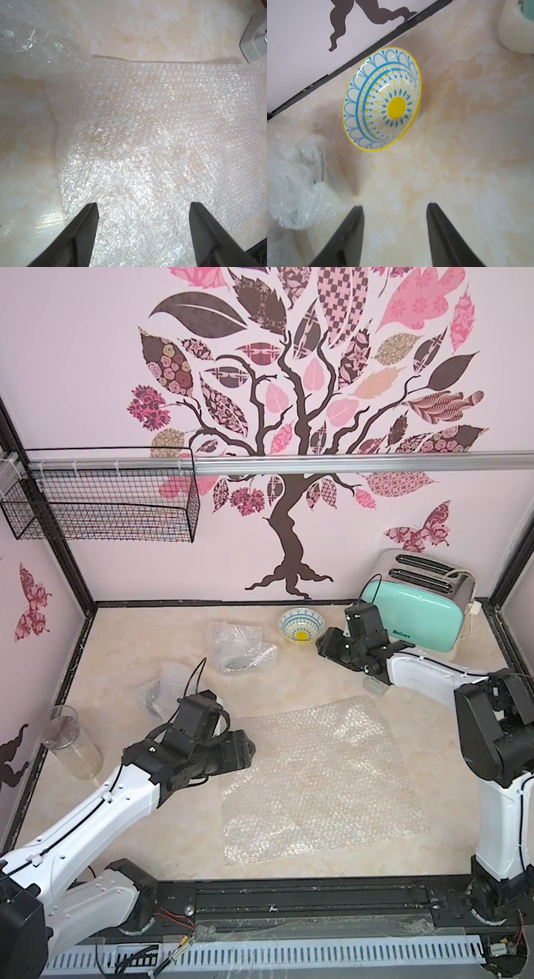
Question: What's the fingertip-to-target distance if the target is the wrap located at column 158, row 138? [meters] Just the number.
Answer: 0.131

